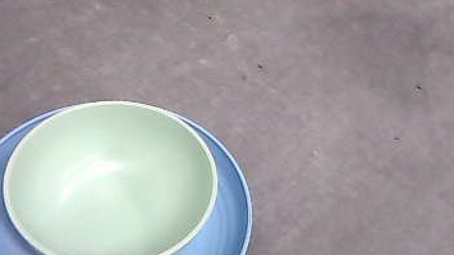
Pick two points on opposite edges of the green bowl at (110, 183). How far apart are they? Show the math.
Actual size ≈ 14.2 cm
Edges: (4, 187), (216, 187)
Size in pixels = 216 - 4 = 212 px
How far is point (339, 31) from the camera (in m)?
0.63
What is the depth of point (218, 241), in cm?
43.0
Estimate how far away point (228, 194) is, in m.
0.46
